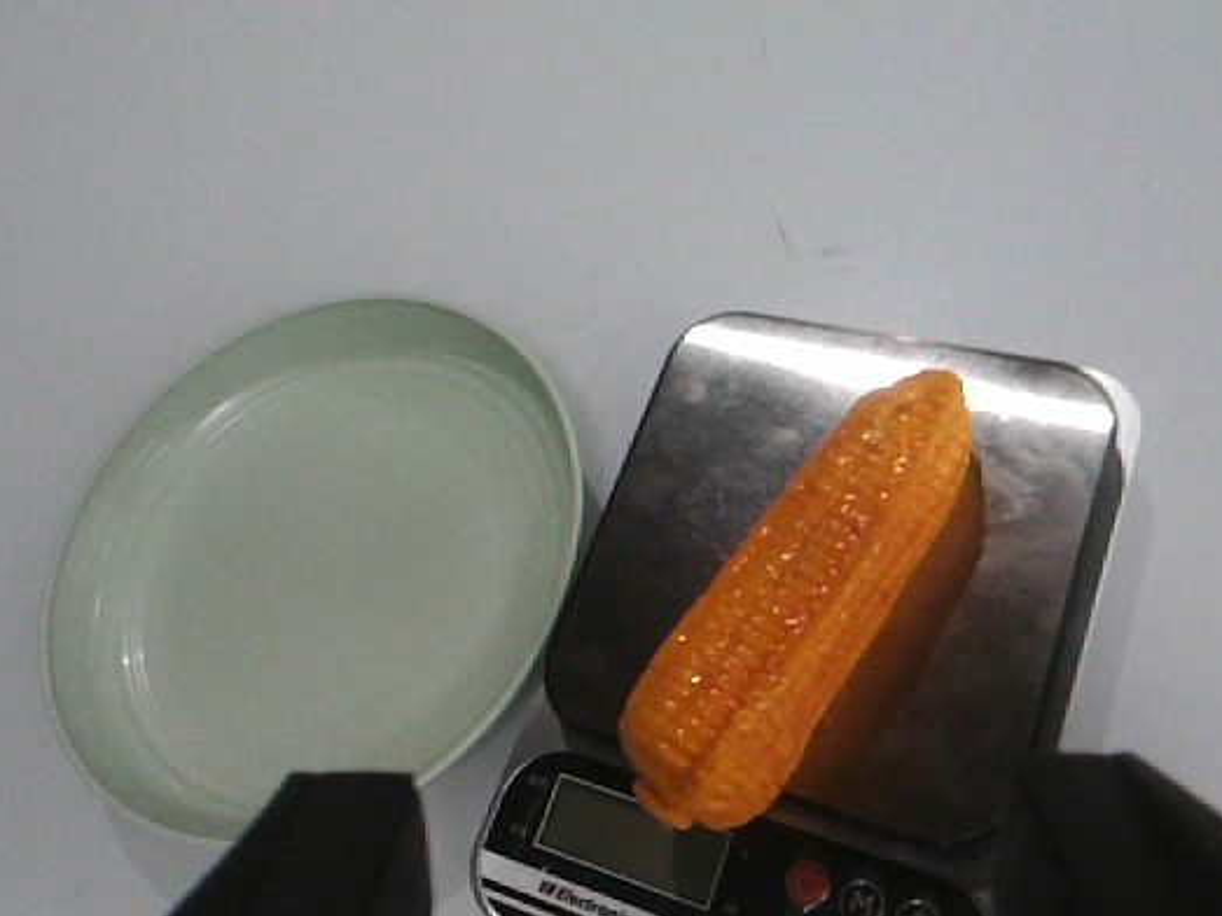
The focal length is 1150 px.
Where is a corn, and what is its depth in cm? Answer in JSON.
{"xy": [734, 690], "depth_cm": 26.9}
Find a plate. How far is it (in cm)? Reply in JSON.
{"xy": [314, 566], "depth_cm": 40.2}
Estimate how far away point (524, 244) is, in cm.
44.7
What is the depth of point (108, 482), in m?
0.420
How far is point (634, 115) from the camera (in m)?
0.461
